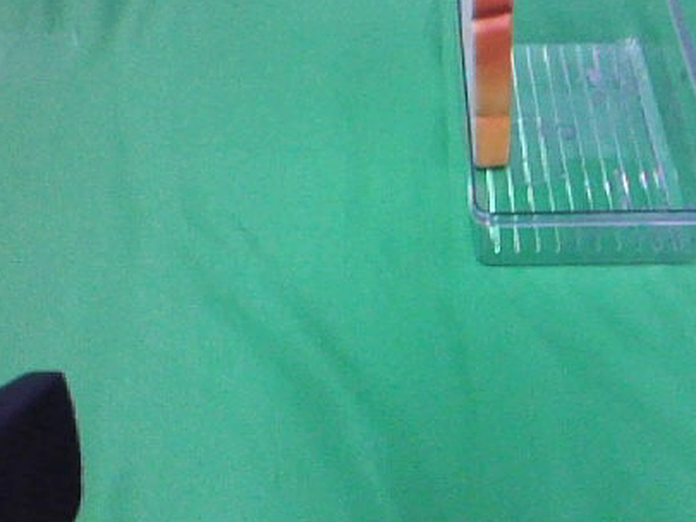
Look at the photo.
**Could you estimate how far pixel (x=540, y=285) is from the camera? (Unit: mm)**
437 mm.

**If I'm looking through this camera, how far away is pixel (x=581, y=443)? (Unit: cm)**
38.9 cm.

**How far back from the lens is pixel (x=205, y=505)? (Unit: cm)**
38.3 cm.

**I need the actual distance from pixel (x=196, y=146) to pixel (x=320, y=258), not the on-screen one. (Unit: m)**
0.109 m.

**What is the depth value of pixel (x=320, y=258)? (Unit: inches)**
17.8 in.

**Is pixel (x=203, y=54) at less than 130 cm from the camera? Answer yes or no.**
Yes.

